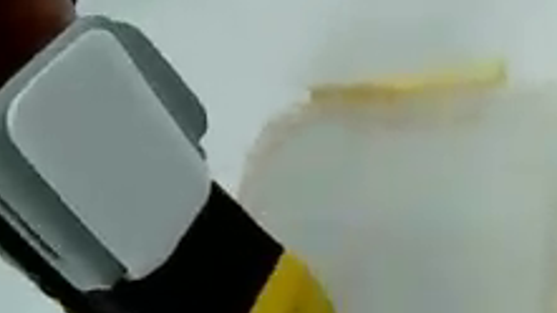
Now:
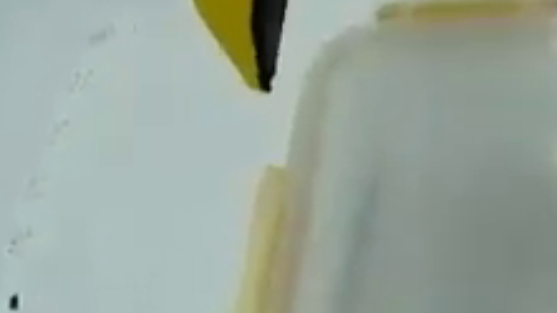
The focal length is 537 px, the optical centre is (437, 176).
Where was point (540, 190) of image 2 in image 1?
[513, 262]
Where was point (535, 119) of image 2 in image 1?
[514, 182]
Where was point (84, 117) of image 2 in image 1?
hidden
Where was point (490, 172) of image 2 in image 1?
[463, 241]
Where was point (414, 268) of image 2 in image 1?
out of view
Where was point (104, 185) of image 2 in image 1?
hidden
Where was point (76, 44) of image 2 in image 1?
hidden
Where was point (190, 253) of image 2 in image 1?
hidden
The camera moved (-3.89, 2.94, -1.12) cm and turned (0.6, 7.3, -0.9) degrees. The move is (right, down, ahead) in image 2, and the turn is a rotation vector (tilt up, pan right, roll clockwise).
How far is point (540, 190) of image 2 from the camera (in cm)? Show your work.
Match in image 1: (513, 262)
Lens distortion: small
Without the rotation = (513, 262) rotated by (-0.6, -7.3, 0.9) degrees = (443, 268)
Shift in x = 443 - 540 = -97 px
Pixels from centre = 443 - 437 = 6 px
Depth = (focal length * move right - pixels from centre * move ahead) / shift = (537 * (-3.89) - 6 * (-1.12)) / (-97) = (-2088.93 - (-6.72)) / (-97) = -2082.21 / (-97) = 21.5 cm
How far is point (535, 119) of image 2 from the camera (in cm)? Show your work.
Match in image 1: (514, 182)
Lens distortion: small
Without the rotation = (514, 182) rotated by (-0.6, -7.3, 0.9) degrees = (445, 188)
Shift in x = 445 - 535 = -90 px
Pixels from centre = 445 - 437 = 8 px
Depth = (focal length * move right - pixels from centre * move ahead) / shift = (537 * (-3.89) - 8 * (-1.12)) / (-90) = (-2088.93 - (-8.96)) / (-90) = -2079.97 / (-90) = 23.1 cm
